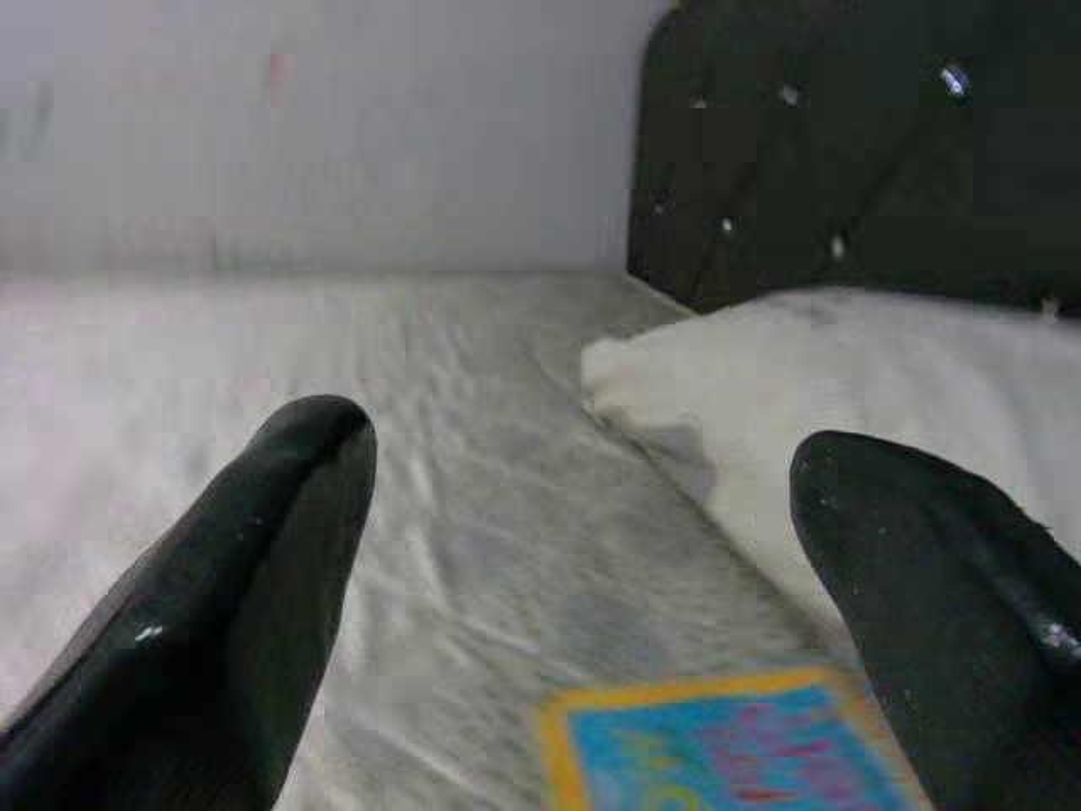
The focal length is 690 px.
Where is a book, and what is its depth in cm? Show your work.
Position in the image: (782, 742)
Opposite edges: (543, 739), (879, 739)
Span in the image = 879 - 543 = 336 px
Physical span ≈ 18.5 cm
Distance from the camera = focal length × physical span / span in the image = 690 × 18.5 / 336 = 38.0 cm
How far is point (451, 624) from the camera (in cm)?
44.7
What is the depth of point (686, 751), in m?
0.359
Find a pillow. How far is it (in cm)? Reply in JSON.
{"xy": [718, 392], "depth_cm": 55.9}
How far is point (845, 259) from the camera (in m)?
0.817
